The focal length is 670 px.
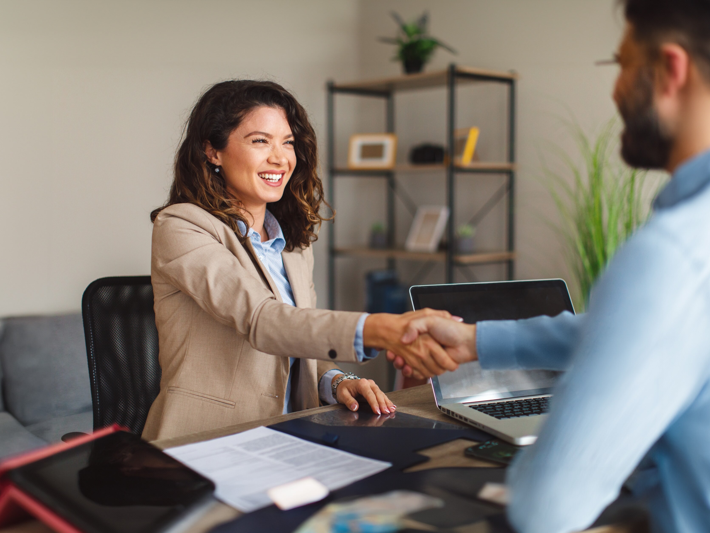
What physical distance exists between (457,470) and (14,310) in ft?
8.49

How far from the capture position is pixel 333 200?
12.9 ft

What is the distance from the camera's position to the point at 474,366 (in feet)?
4.66

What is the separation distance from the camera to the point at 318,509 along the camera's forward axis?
86cm

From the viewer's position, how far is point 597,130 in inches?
119

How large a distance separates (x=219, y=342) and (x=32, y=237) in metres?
1.90

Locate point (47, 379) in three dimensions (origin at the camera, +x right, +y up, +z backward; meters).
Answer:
(-1.27, -0.47, -2.77)

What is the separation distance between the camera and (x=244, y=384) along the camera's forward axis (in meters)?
1.49

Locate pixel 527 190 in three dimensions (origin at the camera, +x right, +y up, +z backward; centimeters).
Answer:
(87, 38, -338)

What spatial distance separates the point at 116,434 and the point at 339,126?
3202 millimetres

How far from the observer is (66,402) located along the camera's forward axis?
2778 millimetres

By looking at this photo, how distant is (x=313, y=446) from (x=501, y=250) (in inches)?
101

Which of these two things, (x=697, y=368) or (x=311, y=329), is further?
(x=311, y=329)

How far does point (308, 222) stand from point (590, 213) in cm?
125

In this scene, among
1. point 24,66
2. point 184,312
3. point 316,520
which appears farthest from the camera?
point 24,66

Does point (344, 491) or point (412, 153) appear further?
point (412, 153)

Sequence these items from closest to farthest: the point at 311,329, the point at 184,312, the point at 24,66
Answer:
1. the point at 311,329
2. the point at 184,312
3. the point at 24,66

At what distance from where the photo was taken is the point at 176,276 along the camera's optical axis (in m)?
1.44

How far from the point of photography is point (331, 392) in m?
1.59

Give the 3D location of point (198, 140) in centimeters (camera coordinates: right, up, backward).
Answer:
(-40, 32, -172)

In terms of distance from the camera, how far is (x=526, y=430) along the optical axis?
1156 mm

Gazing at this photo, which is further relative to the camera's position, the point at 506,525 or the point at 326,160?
the point at 326,160

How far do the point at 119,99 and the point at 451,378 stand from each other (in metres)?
2.44
